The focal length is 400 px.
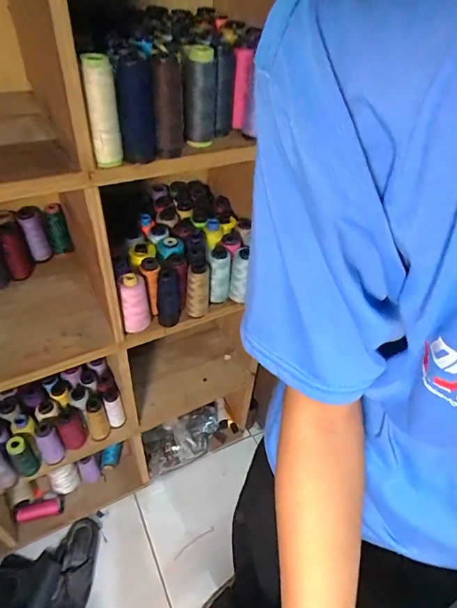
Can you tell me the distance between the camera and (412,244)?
0.182 m

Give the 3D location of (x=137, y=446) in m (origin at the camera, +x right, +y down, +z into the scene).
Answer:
(-0.270, 0.423, 1.182)

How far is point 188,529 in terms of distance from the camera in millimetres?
1130

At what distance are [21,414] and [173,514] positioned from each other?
0.573 meters

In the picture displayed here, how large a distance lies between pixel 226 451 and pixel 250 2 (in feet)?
3.822

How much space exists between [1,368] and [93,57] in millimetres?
493

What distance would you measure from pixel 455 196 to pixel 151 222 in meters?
0.694

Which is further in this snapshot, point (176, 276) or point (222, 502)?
point (222, 502)

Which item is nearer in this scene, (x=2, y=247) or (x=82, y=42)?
(x=82, y=42)

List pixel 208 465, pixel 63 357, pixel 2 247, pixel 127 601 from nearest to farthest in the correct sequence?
pixel 63 357, pixel 2 247, pixel 127 601, pixel 208 465

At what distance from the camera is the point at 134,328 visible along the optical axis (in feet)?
2.345

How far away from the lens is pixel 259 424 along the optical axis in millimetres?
1355

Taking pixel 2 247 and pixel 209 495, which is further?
pixel 209 495

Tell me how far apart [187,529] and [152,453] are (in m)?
0.232

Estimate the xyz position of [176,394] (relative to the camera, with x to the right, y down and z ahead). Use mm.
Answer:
(-132, 229, 1011)

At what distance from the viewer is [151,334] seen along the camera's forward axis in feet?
2.438

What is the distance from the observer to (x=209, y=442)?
1223 millimetres

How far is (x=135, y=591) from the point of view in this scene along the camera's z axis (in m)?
1.023

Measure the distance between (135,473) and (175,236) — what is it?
0.776 metres

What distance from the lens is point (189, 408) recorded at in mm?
1006

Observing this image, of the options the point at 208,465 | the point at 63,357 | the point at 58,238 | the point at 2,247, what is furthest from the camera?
the point at 208,465

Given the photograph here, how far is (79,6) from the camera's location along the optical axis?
1.245ft

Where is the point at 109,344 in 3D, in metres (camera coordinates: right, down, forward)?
(-0.214, 0.073, 0.716)
